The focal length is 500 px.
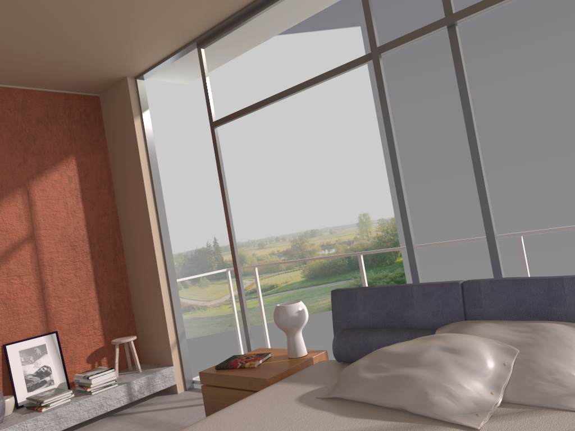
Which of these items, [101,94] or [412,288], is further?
[101,94]

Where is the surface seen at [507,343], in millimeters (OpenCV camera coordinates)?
(908, 528, 2056)

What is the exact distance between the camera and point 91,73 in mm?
4723

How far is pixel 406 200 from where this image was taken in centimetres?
316

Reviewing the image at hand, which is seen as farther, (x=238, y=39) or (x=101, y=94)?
(x=101, y=94)

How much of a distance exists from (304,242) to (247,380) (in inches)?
763

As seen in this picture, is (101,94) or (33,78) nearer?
(33,78)

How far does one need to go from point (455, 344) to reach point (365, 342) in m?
0.66

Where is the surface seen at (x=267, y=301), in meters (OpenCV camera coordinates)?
(-0.88, 3.76, 21.86)

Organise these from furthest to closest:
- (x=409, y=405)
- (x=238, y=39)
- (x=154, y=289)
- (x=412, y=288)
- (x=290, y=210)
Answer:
(x=290, y=210) > (x=154, y=289) > (x=238, y=39) > (x=412, y=288) > (x=409, y=405)

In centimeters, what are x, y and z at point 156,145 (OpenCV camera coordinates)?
(-567, -306, 2161)

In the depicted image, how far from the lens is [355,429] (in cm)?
189

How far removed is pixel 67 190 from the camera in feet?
16.1

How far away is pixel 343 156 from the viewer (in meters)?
22.8

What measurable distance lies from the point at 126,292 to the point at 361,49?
2057 cm

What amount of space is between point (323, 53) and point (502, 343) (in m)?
22.4

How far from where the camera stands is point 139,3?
3581 millimetres

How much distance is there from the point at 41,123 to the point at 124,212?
1.16m

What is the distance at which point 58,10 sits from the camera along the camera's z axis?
349 centimetres

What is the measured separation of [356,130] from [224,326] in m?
10.6

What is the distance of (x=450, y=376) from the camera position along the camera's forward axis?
1.94 meters

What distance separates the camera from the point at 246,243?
71.8 feet

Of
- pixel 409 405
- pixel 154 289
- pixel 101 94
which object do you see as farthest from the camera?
pixel 101 94
